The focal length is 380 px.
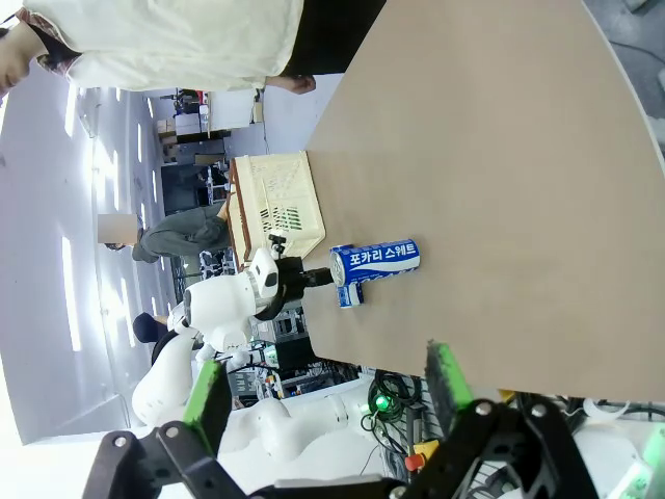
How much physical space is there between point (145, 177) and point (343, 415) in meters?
5.276

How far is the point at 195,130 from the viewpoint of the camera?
5052 millimetres

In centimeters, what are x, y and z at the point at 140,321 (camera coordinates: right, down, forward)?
(-115.6, 38.3, 201.4)

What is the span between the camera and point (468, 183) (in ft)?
1.443

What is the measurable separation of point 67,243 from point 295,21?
10.992 feet

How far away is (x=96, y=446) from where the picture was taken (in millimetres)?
1541

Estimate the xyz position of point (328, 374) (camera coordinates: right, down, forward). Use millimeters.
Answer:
(-39, 1199, 3696)

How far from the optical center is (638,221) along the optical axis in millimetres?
235

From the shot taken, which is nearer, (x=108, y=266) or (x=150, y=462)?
(x=150, y=462)

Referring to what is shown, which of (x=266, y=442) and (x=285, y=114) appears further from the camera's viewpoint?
(x=285, y=114)

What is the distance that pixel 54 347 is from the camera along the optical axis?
2.257 metres

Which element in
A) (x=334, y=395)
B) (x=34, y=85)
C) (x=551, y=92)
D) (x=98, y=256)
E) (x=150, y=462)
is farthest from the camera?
(x=98, y=256)

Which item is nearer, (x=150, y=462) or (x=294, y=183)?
(x=150, y=462)

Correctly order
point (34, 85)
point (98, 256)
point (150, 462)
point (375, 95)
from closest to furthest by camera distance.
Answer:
point (150, 462) → point (375, 95) → point (34, 85) → point (98, 256)

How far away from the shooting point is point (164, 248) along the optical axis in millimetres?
1974

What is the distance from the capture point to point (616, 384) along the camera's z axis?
0.265 metres

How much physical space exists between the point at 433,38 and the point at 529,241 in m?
0.298

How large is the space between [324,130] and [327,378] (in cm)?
321.4

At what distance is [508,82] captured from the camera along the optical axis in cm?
33.9

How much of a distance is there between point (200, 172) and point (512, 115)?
5.775 metres

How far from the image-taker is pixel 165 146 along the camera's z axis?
526.1 centimetres

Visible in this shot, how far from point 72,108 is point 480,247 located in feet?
14.436

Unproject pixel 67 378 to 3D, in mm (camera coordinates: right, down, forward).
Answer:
(-2142, 973, 2343)
